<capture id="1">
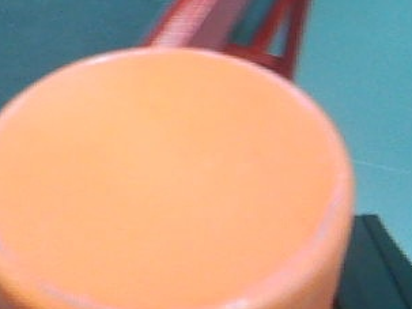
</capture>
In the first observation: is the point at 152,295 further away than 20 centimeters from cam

No

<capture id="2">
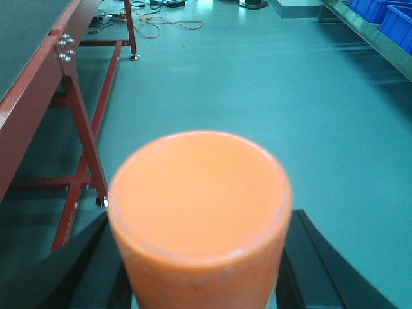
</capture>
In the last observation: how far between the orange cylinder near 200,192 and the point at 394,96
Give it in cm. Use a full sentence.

The 3D distance between the orange cylinder near 200,192 and the point at 394,96 comes to 233.7 centimeters.

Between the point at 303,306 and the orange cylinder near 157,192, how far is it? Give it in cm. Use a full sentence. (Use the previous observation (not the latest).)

Taking depth into account, the orange cylinder near 157,192 and the point at 303,306 are 2.2 centimeters apart.

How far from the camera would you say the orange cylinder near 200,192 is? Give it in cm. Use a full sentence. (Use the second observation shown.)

The orange cylinder near 200,192 has a depth from the camera of 9.2 centimeters.

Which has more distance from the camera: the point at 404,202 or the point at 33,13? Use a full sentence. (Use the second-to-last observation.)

Between the point at 33,13 and the point at 404,202, the more distant from the lens is the point at 404,202.

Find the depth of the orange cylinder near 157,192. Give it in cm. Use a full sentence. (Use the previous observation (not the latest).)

The estimated depth of the orange cylinder near 157,192 from the camera is 8.8 centimeters.

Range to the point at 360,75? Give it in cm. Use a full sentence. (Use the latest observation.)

Relative to the camera, the point at 360,75 sits at a depth of 222.3 centimeters.

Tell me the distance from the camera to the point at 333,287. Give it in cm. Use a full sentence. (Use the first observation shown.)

The range from the camera to the point at 333,287 is 8.9 centimeters.

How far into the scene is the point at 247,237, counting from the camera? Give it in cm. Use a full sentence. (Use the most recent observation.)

The camera sees the point at 247,237 at a depth of 7.9 centimeters.

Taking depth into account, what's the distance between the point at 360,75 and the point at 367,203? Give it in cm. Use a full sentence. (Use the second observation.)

Measured point to point, the point at 360,75 and the point at 367,203 are 113.7 centimeters apart.

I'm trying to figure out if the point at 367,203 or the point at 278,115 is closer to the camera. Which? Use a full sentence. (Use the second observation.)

In the comparison between the point at 367,203 and the point at 278,115, the closer to the camera is the point at 367,203.

